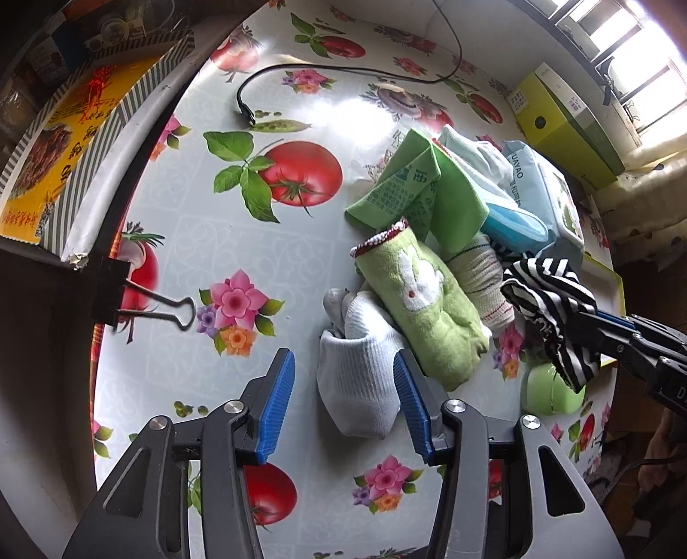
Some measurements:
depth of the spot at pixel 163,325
Approximately 0.153 m
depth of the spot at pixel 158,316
Approximately 0.153 m
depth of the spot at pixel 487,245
Approximately 0.177 m
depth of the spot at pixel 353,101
Approximately 0.231 m
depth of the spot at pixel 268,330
Approximately 0.171 m
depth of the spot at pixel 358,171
Approximately 0.213 m
